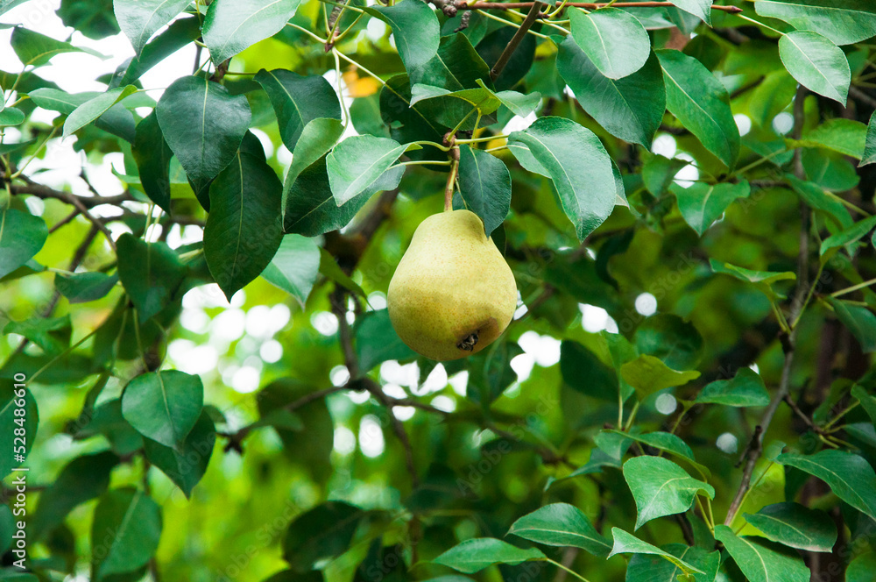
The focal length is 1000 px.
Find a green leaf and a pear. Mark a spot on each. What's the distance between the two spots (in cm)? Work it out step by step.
Green leaf: pixel (243, 223), depth ≈ 56.4 cm
Pear: pixel (451, 287), depth ≈ 53.2 cm
Offset in the image plane ≈ 12.3 cm
Depth offset = 56.4 - 53.2 = 3.2 cm
Total distance = sqrt(offset in the image plane^2 + depth offset^2) = sqrt(12.3^2 + 3.2^2) = 12.7 cm
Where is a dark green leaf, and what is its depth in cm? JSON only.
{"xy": [202, 129], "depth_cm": 54.1}
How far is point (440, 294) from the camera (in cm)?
53.0
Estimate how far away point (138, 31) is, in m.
0.497
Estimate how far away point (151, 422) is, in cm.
64.4
